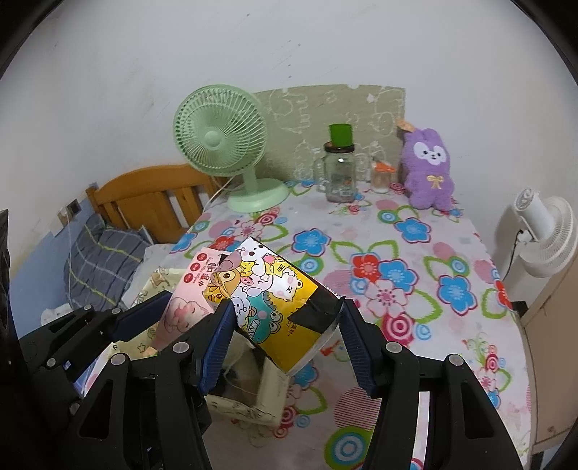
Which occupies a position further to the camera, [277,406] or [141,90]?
[141,90]

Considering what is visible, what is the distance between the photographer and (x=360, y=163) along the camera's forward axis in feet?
1.90

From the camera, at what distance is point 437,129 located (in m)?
0.44

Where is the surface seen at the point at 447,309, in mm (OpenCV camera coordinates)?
(241, 93, 262)

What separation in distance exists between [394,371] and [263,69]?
658mm

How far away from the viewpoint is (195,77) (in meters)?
0.48

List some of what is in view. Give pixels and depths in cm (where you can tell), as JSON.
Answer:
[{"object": "small orange-lidded jar", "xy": [381, 177], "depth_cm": 50.9}, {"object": "wooden headboard", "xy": [152, 199], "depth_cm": 80.2}, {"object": "white fan", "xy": [542, 231]}, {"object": "cream patterned fabric box", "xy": [249, 405]}, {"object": "purple plush", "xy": [428, 170], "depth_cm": 42.3}, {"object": "green desk fan", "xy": [224, 145], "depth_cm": 39.9}]

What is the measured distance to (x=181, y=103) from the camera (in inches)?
13.89

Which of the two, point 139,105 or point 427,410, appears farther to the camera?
point 139,105

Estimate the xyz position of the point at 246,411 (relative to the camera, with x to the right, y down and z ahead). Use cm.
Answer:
(-3.1, 12.4, 13.3)

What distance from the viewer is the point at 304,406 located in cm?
20.7

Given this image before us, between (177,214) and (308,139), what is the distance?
620mm

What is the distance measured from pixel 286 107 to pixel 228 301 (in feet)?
1.90

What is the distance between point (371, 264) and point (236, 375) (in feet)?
0.89

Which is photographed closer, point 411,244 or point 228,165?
point 411,244

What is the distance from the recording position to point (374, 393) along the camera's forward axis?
0.06m

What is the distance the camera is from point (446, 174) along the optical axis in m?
0.42

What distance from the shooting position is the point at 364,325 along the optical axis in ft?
0.30
